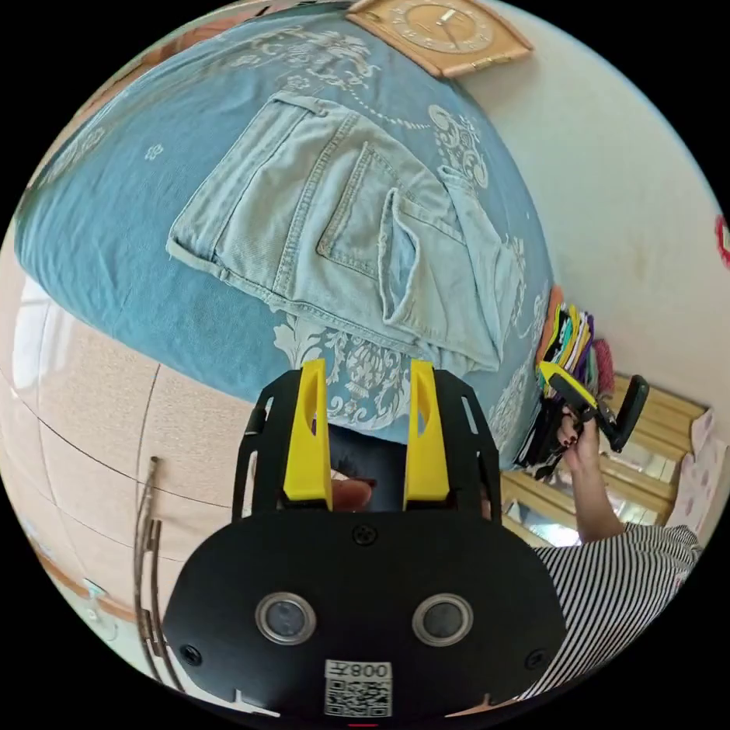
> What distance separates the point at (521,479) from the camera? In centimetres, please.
It's 131.0 cm away.
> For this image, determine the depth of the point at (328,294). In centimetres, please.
The camera is 21.8 cm from the point at (328,294).
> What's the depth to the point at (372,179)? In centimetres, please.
20.8 cm, roughly.
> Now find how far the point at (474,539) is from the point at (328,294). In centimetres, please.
About 22.3 cm, straight-line.
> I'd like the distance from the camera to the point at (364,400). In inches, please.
Around 11.0 in.
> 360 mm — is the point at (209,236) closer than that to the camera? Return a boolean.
true
